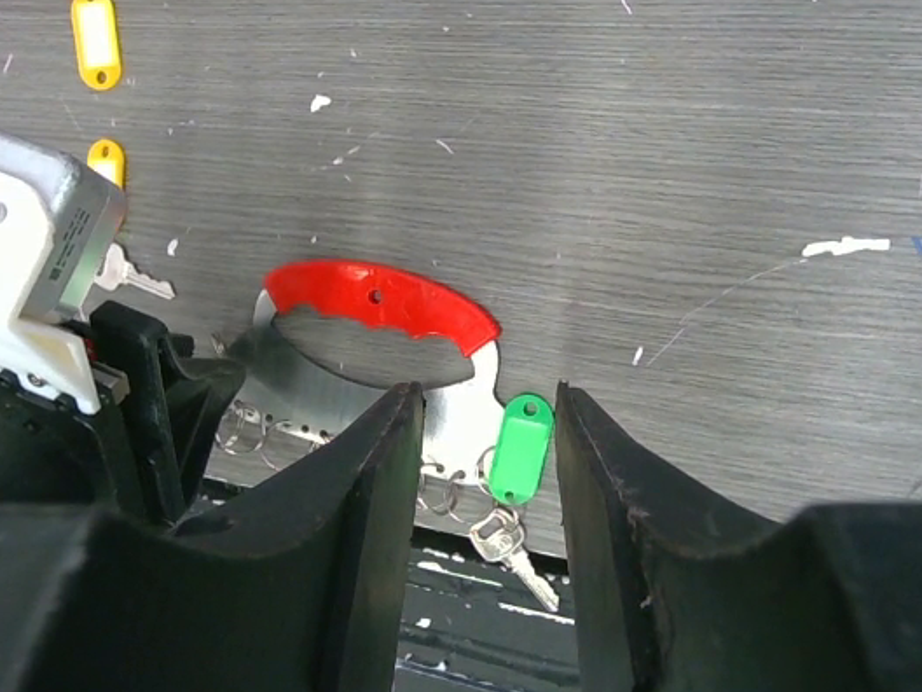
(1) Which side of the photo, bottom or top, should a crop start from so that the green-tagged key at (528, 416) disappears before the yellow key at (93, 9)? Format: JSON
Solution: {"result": "bottom"}
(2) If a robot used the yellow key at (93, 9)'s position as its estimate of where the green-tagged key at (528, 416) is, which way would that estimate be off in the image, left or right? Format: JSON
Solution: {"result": "left"}
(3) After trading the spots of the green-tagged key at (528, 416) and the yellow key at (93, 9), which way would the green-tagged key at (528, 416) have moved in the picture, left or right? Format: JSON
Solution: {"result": "left"}
